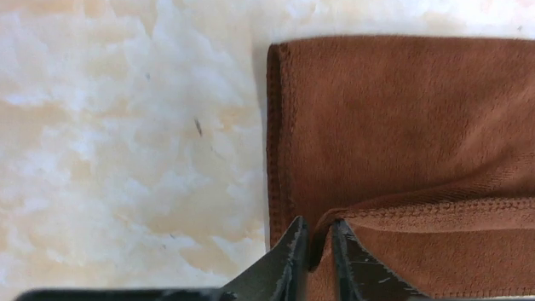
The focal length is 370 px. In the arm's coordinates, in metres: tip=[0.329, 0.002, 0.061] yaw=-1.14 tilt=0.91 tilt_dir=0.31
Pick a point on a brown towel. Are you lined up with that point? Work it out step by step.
Brown towel: pixel (482, 147)
Going straight down, the gripper lands at: (313, 223)
Error right in the image ≈ 0.098 m
Error up in the image ≈ 0.039 m
Image right, in the arm's axes = (cos(yaw), sin(yaw)) = (cos(-1.14), sin(-1.14)) = (0.418, -0.909)
Image up, in the arm's axes = (-sin(yaw), cos(yaw)) = (0.909, 0.418)
Move = error right × image right + error up × image up = 0.098 × (0.418, -0.909) + 0.039 × (0.909, 0.418) = (0.076, -0.073) m
Goal = tip + move = (0.329, 0.002) + (0.076, -0.073) = (0.405, -0.071) m
Distance to move = √(0.076² + (-0.073)²) = 0.105 m
Lined up (within 0.02 m)? 0.105 ≥ 0.02, so no
